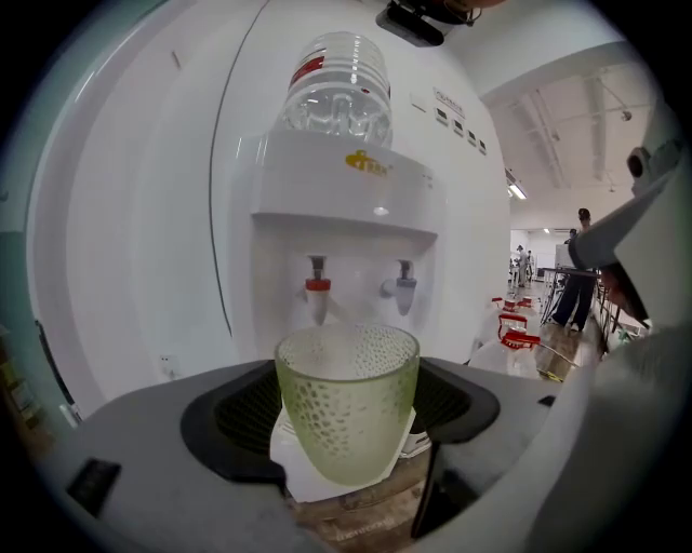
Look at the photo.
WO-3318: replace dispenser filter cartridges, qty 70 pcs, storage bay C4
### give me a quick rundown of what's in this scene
A gripper is holding a translucent green cup in front of a white water dispenser with a red and a bluish-grey tap. A large clear bottle sits on top of the dispenser. On the right, the room opens up to a work area with people in the background.

### Tell me the distance between the red tap seen at x=317, y=298 and the point at x=449, y=366.
4.8 inches

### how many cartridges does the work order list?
70 pcs

### What distance separates the point at x=449, y=366 from the camera?
2.8 inches

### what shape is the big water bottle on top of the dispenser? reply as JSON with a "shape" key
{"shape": "cylindrical"}

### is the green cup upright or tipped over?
Upright

### Which is further into the scene, the cup seen at x=347, y=406 or the red tap seen at x=317, y=298?
the red tap

